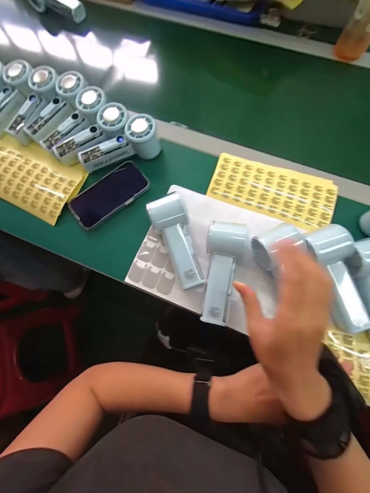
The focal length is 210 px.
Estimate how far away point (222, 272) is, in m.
0.29
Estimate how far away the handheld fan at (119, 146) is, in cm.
40.0
